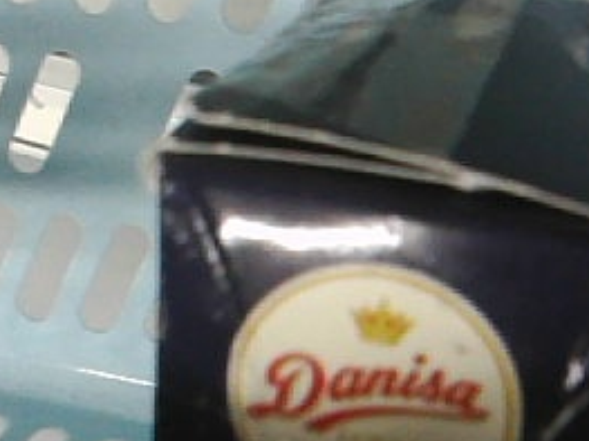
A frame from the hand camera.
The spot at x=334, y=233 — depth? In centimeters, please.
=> 7.8 cm
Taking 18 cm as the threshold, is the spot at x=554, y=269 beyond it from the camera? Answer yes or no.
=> No
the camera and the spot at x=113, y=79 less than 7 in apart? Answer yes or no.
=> No
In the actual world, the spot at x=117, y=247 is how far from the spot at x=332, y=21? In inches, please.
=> 6.2 in
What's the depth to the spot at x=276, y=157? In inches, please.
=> 3.1 in
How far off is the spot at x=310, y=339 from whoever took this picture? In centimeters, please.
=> 8.1 cm
